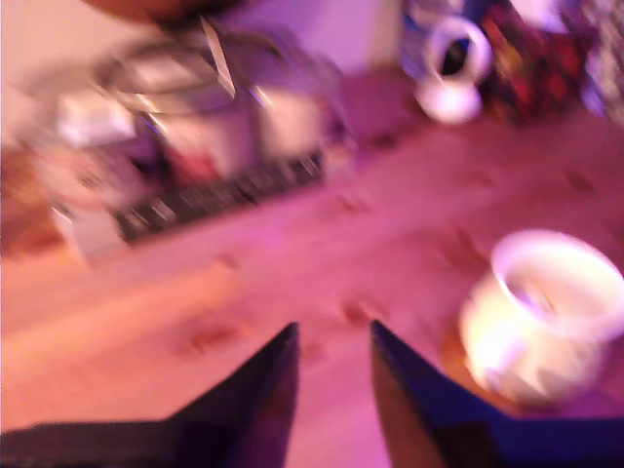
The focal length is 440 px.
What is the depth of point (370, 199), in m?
0.495
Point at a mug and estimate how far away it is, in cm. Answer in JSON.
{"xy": [540, 321], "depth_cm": 26.7}
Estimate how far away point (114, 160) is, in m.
0.389
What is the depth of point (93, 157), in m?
0.377
